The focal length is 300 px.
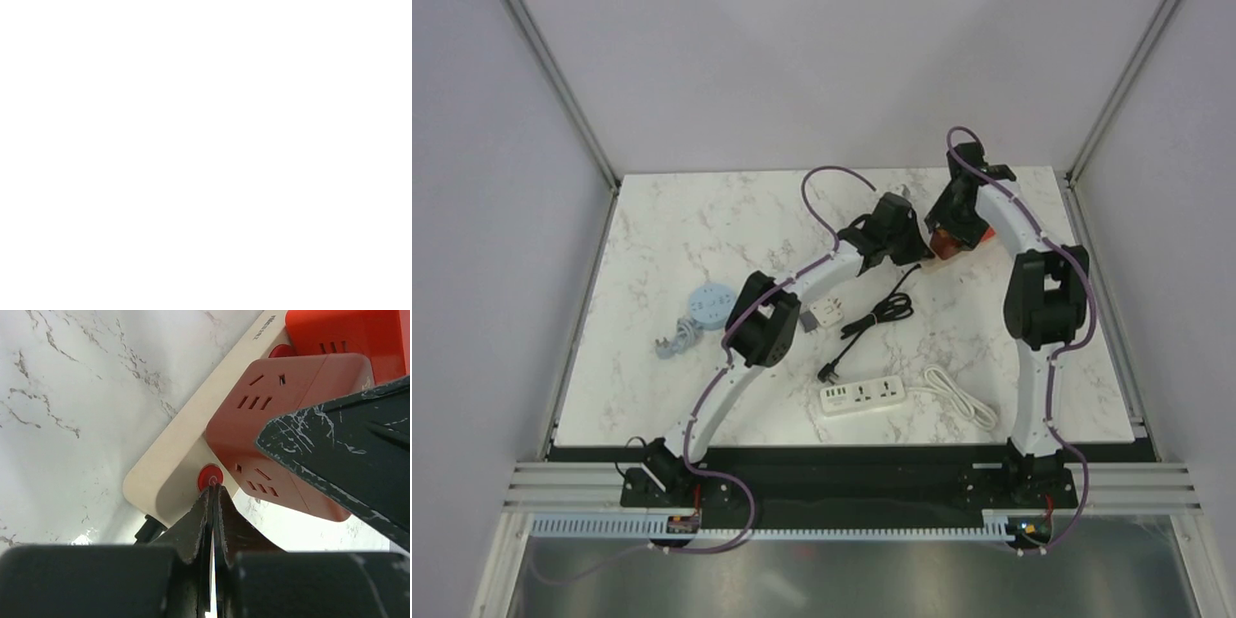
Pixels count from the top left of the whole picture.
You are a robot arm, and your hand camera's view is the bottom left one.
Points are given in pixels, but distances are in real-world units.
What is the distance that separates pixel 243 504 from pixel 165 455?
93mm

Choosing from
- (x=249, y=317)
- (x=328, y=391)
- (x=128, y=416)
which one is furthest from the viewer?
(x=249, y=317)

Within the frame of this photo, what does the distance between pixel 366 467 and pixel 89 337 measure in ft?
0.412

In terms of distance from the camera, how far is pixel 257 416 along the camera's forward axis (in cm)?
12.1

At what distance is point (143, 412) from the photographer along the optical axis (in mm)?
157

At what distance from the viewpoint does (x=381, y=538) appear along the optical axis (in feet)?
1.399

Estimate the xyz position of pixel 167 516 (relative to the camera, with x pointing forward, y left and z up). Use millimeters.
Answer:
(139, 17, -24)

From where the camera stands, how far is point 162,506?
0.447 feet

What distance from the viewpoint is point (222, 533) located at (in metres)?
0.089

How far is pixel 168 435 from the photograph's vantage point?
0.510 feet

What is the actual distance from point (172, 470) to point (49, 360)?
0.069 m

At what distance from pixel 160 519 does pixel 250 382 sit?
0.075m

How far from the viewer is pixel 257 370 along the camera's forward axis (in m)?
0.137

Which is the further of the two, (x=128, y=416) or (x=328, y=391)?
(x=128, y=416)

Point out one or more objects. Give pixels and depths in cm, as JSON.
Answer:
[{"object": "cream power strip", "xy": [164, 465], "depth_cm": 14.1}, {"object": "red button", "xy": [209, 477], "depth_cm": 14.8}, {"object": "bright red cube", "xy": [372, 311], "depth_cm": 13.1}, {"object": "dark red cube plug", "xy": [247, 431], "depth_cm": 12.1}]

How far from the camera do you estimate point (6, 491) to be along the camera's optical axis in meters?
0.124

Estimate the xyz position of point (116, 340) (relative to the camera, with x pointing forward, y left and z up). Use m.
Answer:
(0.143, 0.042, 0.059)

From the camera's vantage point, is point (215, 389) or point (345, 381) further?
point (215, 389)
